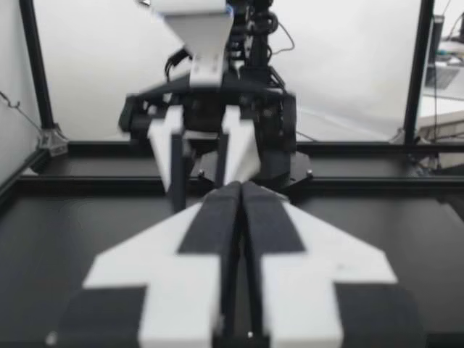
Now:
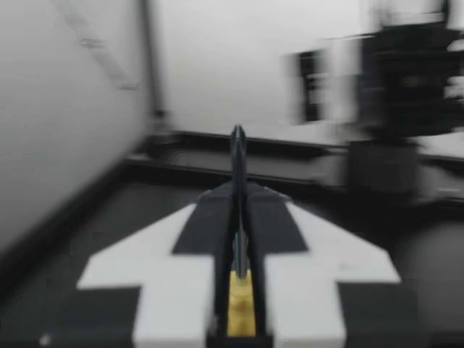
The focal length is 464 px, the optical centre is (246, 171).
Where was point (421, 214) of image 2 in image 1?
[291, 194]
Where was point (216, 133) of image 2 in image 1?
[106, 139]
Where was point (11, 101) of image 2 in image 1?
out of view
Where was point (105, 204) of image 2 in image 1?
[2, 222]
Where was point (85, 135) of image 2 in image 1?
out of view
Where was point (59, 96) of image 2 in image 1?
out of view
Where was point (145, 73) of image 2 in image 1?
[27, 89]
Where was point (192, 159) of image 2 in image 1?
[85, 167]
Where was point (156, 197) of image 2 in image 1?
[52, 209]
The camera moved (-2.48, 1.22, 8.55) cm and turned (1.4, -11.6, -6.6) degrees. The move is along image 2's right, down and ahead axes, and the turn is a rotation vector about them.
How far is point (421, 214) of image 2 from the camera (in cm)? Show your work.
In image 1: (291, 194)
Lens distortion: small
With the camera's turn undone = (291, 194) rotated by (-1.4, 11.6, 6.6) degrees = (385, 217)
Disparity in x = 385 - 421 = -36 px
Pixels from centre = 385 - 246 = 139 px
Depth = (focal length * move right - pixels from centre * move ahead) / disparity = (464 * (-2.48) - 139 * 8.55) / (-36) = (-1150.72 - 1188.45) / (-36) = -2339.17 / (-36) = 65.0 cm
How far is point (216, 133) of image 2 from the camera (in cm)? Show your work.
In image 1: (106, 139)
Lens distortion: small
With the camera's turn undone = (106, 139) rotated by (-1.4, 11.6, 6.6) degrees = (208, 141)
Disparity in x = 208 - 216 = -8 px, too small to triangulate
Depth ≈ 94.2 cm
